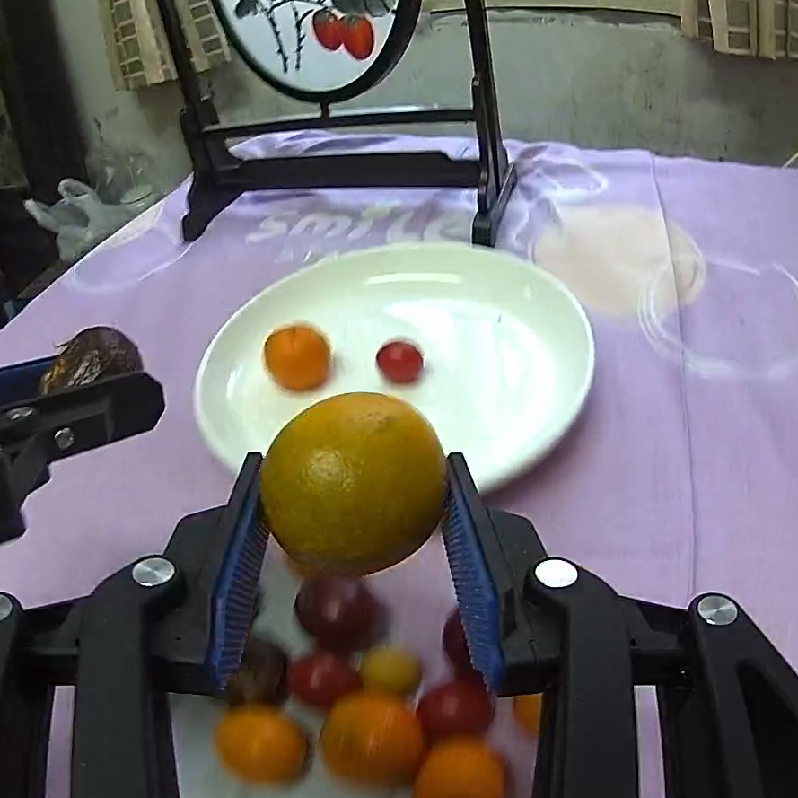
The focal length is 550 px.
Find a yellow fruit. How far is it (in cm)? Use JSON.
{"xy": [351, 485], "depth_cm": 10.0}
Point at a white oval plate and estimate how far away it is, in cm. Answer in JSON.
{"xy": [505, 338], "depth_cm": 37.7}
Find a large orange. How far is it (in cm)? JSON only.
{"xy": [371, 740], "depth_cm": 16.6}
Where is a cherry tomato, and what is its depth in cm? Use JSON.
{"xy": [320, 679], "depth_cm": 19.8}
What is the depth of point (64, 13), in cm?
130.0
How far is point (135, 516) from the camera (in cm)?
31.3
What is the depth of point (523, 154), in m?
0.611
